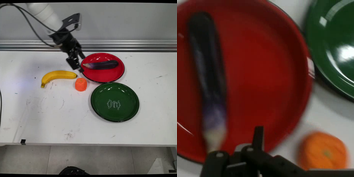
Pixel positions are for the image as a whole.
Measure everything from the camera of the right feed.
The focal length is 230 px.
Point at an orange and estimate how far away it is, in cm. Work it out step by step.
Location: (323, 150)
Edges: (298, 150), (347, 149)
Apparent size = √((347 - 298)² + (150 - 149)²) = 49 px
Actual size ≈ 6.4 cm
Distance from the camera = focal length × actual size / apparent size = 230 × 6.4 / 49 = 30.0 cm
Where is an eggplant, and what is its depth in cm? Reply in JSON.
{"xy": [208, 84], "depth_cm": 31.2}
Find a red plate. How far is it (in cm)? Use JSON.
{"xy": [268, 76], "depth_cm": 34.1}
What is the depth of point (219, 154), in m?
0.123
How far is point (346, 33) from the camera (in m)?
0.358
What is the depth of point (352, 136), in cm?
32.5
